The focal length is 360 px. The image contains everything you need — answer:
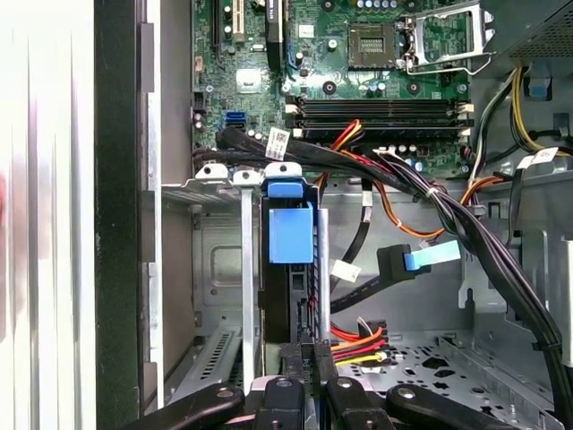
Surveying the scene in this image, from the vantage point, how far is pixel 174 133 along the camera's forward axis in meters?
0.257

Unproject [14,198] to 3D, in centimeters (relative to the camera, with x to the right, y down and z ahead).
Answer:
(-24.7, -1.9, 32.2)

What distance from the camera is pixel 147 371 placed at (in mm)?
156

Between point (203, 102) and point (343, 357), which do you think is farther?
point (203, 102)

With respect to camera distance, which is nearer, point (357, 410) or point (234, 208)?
point (357, 410)

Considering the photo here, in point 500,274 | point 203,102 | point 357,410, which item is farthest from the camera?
point 203,102

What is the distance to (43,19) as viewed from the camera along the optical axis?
32.3cm

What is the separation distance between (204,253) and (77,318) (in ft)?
0.436

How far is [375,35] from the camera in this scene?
0.310 metres

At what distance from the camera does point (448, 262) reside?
0.328 meters

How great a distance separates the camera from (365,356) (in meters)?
0.173

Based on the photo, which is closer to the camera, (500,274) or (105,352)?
(105,352)

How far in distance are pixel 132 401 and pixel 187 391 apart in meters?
0.050

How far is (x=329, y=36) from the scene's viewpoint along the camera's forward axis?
0.311 meters

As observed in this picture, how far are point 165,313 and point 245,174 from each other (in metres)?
0.115

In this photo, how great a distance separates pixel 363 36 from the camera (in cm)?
31.0

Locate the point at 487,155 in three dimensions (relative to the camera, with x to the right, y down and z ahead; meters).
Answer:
(0.184, -0.057, 0.319)

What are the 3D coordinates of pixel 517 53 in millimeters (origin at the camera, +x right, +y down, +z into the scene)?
(184, -131, 278)

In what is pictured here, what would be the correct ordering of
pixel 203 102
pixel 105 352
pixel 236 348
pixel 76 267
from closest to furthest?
1. pixel 105 352
2. pixel 236 348
3. pixel 203 102
4. pixel 76 267

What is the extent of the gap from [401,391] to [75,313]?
31.6cm

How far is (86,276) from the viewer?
1.056 ft

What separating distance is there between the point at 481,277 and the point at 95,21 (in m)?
0.289

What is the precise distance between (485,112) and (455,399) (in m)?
0.235
